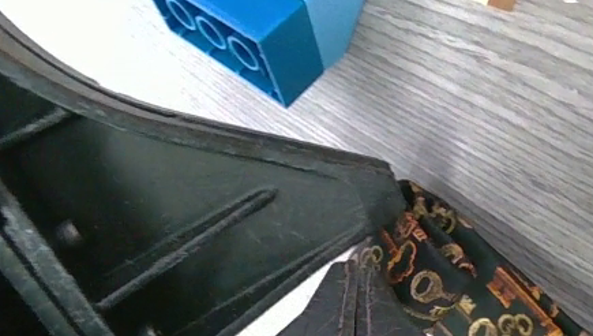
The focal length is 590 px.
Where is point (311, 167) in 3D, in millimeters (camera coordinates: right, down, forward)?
(4, 0, 147)

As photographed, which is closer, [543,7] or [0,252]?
[0,252]

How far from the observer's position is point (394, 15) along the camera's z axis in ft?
0.610

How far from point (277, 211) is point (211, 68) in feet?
0.465

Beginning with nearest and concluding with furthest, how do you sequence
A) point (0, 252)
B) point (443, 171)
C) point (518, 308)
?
point (0, 252) → point (518, 308) → point (443, 171)

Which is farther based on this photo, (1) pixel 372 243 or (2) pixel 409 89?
(2) pixel 409 89

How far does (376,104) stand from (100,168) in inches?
3.64

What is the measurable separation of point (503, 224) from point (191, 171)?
84 mm

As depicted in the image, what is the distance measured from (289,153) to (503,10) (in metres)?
0.069

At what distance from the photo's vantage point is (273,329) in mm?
250

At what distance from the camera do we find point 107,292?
13.3 cm

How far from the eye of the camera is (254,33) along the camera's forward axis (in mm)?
174

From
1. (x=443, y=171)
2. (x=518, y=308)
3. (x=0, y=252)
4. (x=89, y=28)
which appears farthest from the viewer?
(x=89, y=28)

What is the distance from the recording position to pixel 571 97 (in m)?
0.141

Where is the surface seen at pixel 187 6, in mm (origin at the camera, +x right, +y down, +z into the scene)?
(-35, -53, 203)

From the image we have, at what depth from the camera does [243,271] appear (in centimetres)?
14.9

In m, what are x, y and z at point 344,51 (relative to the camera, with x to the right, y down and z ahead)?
(0.017, -0.039, 0.204)

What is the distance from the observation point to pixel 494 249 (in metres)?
0.157

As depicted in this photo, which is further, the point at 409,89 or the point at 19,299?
the point at 409,89

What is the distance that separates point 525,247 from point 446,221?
2.4cm

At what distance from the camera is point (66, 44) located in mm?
419

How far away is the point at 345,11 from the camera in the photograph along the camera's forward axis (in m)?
0.191

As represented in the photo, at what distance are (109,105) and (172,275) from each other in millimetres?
42
